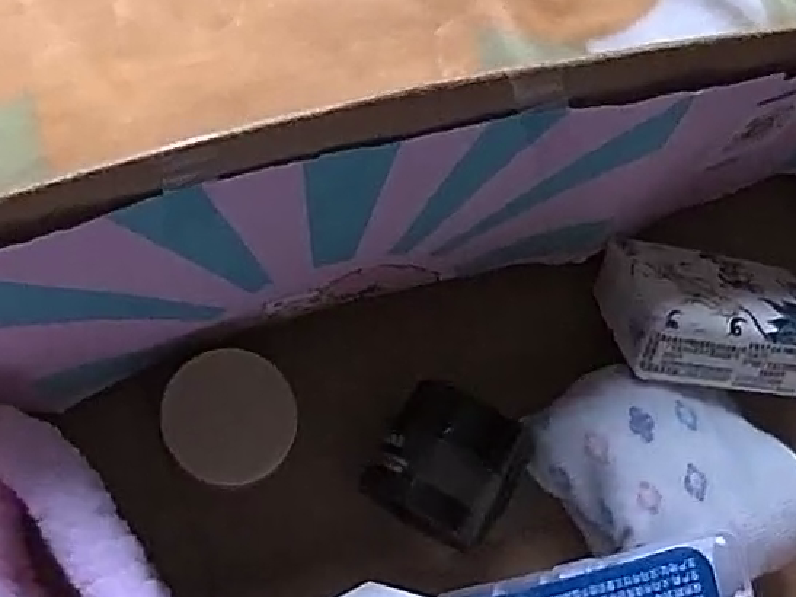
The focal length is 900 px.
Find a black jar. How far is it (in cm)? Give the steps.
Pixel: (441, 459)
Opposite edges: (413, 529), (484, 400)
Size in pixels = √((484 − 413)² + (529 − 400)²) = 147 px
Actual size ≈ 4.0 cm
Distance from the camera = focal length × actual size / size in pixels = 900 × 4.0 / 147 = 24.5 cm
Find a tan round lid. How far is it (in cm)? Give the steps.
Pixel: (229, 399)
Opposite edges: (195, 355), (262, 480)
Size in pixels = √((262 − 195)² + (480 − 355)²) = 142 px
Actual size ≈ 3.6 cm
Distance from the camera = focal length × actual size / size in pixels = 900 × 3.6 / 142 = 22.8 cm
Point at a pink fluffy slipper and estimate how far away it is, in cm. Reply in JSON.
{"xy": [42, 545], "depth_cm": 20.3}
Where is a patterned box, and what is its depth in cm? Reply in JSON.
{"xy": [725, 321], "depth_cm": 22.9}
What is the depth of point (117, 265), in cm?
17.9
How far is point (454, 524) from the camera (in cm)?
22.5
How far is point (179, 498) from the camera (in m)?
0.228
